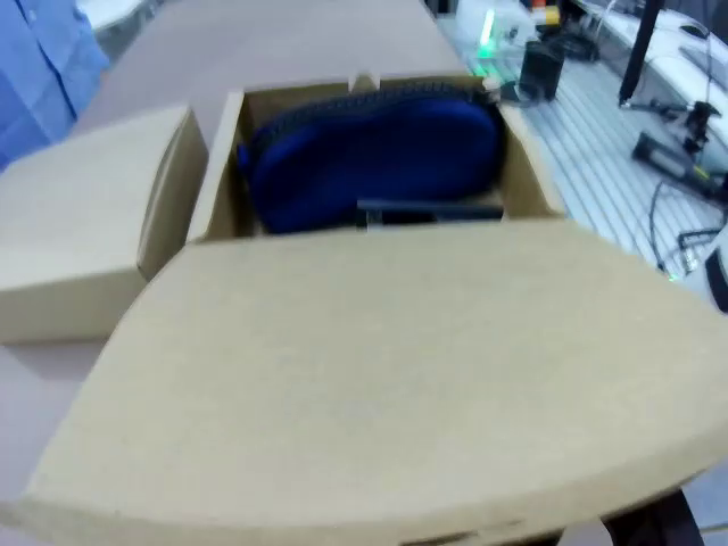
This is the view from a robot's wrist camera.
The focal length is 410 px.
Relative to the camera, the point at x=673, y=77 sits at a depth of 0.613 m.
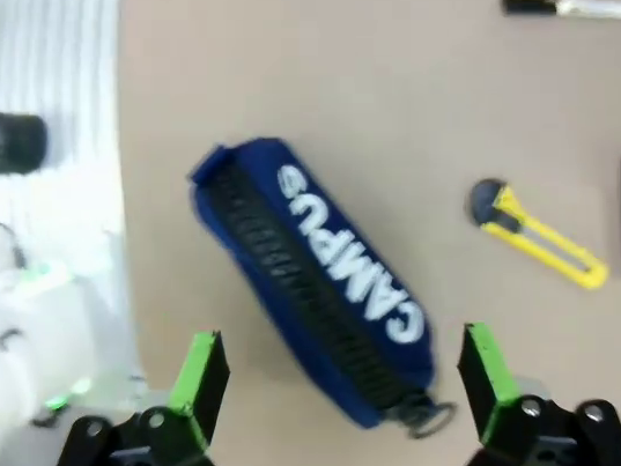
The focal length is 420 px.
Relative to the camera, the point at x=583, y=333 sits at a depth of 0.316 m.
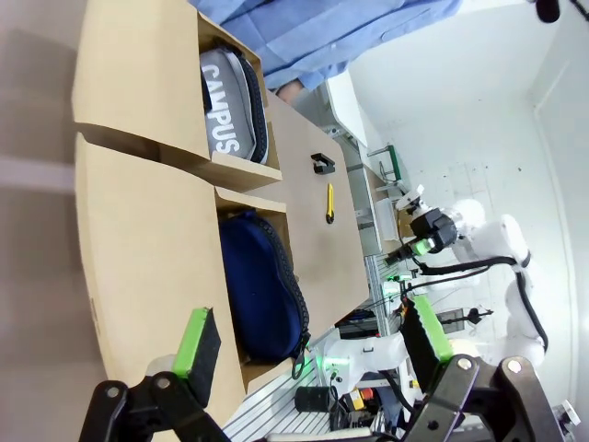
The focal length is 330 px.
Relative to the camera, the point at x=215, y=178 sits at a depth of 0.449 m.
